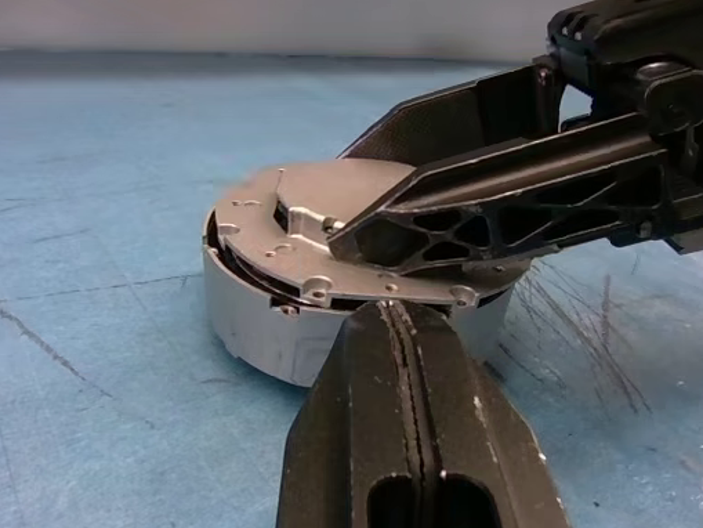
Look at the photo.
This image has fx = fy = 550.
Pixel x=174, y=90 and the lid located at x=318, y=219 are 33.4 cm apart.
From the viewpoint, pixel x=642, y=405 is farther than the lid located at x=318, y=219 by approximately 2.5 cm.
Seen from the camera, the housing located at x=270, y=321 lies at a depth of 13.3 cm.
The estimated distance from pixel x=392, y=347 to the housing located at x=270, y=321 is 6.1 cm.
Comparing pixel x=174, y=90 and pixel x=388, y=425, the more distant object is pixel x=174, y=90.
Pixel x=601, y=501 is at a depth of 13.4 cm.
